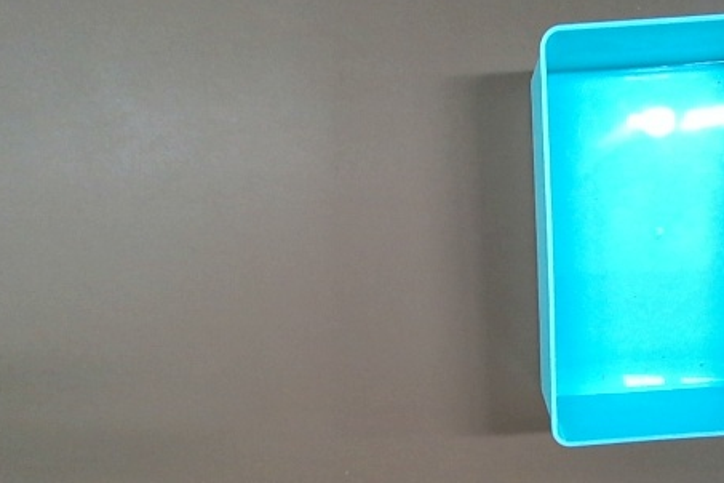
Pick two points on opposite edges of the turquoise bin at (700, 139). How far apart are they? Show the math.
Actual size ~ 32.7 cm
Opposite edges: (701, 16), (715, 433)
Size in pixels = sqrt((715 - 701)**2 + (433 - 16)**2) = 417 px
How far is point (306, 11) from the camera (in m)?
0.539
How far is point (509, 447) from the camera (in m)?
0.609
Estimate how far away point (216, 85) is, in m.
0.550
